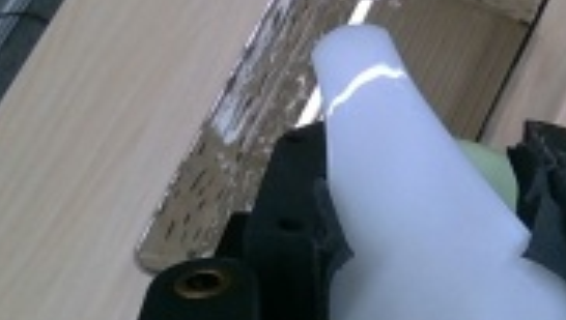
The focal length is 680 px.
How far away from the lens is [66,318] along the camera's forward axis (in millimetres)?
494

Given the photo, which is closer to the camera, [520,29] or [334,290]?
[334,290]

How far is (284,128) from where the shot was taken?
0.479m

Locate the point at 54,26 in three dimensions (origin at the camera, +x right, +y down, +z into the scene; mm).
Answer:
(-174, -104, 546)

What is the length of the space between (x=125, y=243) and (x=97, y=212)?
0.032m

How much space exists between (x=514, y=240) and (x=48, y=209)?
0.474m

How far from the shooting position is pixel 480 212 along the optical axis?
8.7 cm

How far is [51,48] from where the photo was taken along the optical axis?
0.543 m

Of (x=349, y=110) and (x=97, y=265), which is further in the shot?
(x=97, y=265)

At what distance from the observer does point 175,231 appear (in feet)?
1.439

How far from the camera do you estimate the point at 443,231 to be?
0.280ft

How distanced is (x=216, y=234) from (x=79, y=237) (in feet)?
0.335

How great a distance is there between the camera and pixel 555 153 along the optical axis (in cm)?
10.2

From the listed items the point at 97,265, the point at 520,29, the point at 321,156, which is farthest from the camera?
the point at 97,265

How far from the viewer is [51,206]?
0.515 m

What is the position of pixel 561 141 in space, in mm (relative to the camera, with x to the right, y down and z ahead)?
(47, -3, 109)

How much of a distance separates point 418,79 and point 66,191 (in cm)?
26.6

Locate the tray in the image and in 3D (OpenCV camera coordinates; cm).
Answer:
(430,35), at (10.5, -8.8, 46.7)
